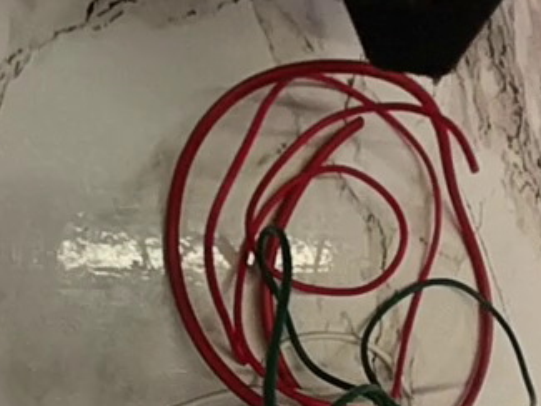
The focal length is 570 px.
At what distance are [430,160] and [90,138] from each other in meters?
0.096

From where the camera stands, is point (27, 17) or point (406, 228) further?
point (406, 228)

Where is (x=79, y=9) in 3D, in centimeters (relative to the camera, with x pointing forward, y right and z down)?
(12.6, -4.5, -4.7)

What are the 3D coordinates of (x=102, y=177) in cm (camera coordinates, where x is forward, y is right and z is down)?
(12.5, -3.8, -0.6)

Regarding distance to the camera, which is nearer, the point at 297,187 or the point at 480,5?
the point at 480,5

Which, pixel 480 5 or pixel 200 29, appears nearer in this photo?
pixel 480 5

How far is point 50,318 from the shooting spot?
11.7 centimetres

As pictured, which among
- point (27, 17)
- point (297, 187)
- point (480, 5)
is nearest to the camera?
point (480, 5)

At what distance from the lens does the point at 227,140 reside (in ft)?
0.456

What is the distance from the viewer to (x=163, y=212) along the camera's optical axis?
0.428ft

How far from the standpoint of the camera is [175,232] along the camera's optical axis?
13.0 centimetres

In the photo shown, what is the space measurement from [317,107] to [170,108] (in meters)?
0.040

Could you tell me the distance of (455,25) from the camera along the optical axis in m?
0.087

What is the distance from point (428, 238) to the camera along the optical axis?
0.162m

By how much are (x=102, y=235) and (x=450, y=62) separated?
81mm

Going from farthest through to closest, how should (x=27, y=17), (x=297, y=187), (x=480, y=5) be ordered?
(x=297, y=187)
(x=27, y=17)
(x=480, y=5)

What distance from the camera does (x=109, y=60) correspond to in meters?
0.128

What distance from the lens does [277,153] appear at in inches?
5.68

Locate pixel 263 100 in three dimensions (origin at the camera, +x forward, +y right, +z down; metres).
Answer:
(0.144, -0.001, -0.026)

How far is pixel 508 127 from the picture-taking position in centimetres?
18.3

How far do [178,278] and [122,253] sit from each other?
0.047 ft

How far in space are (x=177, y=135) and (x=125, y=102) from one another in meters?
0.014

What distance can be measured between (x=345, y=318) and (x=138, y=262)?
0.056 meters
